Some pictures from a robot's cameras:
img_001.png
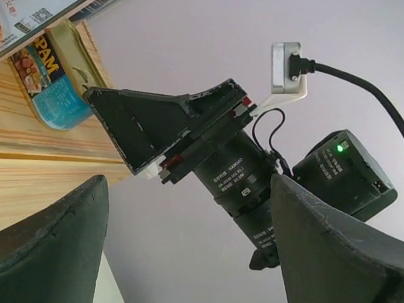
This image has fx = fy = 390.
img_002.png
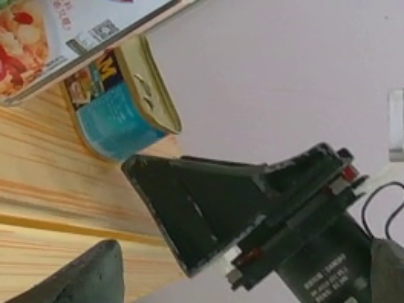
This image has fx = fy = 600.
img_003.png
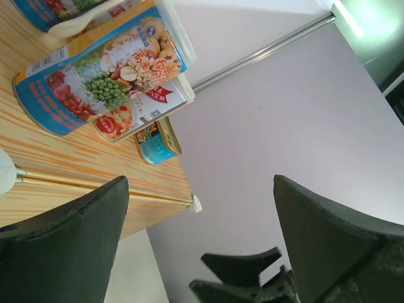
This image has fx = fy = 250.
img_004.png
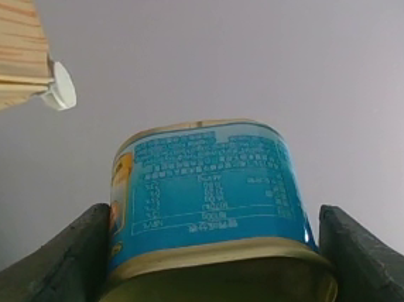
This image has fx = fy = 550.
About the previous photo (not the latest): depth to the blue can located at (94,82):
19.5 centimeters.
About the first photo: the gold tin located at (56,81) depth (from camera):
31.9 centimeters.
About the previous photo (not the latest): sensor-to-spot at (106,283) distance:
11.5 centimeters.
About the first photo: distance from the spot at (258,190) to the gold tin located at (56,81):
18.8 centimeters.
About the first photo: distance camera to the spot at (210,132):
29.0 centimeters.
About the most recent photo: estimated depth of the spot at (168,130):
14.4 centimeters.
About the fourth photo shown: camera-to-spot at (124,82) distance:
81.1 centimeters.
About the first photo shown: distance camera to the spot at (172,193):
90.7 centimeters.
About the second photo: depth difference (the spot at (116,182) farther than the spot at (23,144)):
7.8 centimeters.
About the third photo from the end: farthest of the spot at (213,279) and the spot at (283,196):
The spot at (213,279).
